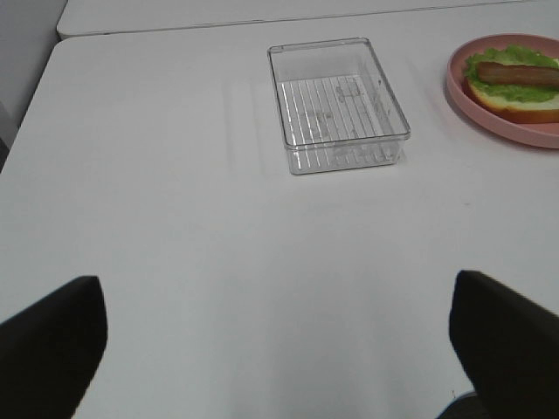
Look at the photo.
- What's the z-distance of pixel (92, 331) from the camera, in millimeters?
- It's roughly 112 millimeters from the lens.
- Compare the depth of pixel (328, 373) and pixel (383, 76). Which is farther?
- It's pixel (383, 76).
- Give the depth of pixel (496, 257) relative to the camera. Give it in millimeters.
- Approximately 406 millimeters.
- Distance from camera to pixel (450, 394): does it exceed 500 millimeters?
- no
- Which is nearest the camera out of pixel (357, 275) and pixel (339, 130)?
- It looks like pixel (357, 275) is nearer.
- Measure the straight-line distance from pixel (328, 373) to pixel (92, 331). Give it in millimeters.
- Estimated: 269 millimeters.
